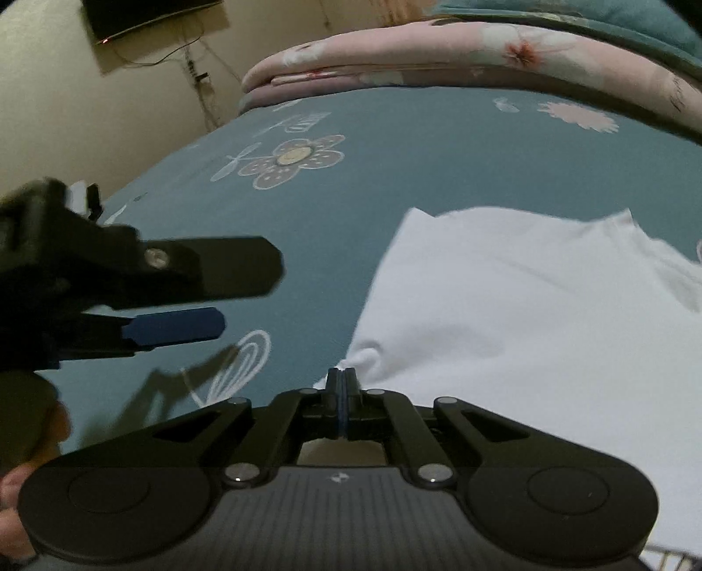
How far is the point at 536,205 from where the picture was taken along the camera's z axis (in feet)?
0.735

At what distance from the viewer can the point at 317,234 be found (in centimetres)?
26.8

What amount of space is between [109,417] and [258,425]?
7.65 inches

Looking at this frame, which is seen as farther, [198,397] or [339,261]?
[339,261]

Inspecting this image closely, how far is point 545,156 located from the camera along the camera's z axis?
0.915 ft

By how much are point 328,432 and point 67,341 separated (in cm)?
13.4

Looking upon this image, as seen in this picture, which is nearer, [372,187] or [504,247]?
[504,247]

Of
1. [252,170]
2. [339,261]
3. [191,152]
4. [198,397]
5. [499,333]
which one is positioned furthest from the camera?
[191,152]

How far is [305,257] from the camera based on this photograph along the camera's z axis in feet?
0.810

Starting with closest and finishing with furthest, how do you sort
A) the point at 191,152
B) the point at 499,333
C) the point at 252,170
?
the point at 499,333
the point at 252,170
the point at 191,152

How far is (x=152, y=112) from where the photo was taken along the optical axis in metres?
1.140

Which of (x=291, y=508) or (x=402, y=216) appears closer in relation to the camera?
(x=291, y=508)

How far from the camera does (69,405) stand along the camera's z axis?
0.205 metres

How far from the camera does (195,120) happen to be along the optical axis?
1318 mm

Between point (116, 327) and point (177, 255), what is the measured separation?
0.108 m

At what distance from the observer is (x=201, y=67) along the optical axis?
1.229 m

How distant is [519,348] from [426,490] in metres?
0.122

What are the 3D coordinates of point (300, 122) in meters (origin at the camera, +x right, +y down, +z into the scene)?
(-0.081, -0.358, 0.575)

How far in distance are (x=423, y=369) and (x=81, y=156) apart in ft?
5.067

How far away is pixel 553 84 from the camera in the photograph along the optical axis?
0.430m

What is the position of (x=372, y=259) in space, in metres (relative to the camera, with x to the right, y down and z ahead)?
(0.022, -0.030, 0.226)

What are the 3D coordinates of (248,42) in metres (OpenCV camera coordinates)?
(-0.524, -1.468, 1.356)

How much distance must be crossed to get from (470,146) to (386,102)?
322mm
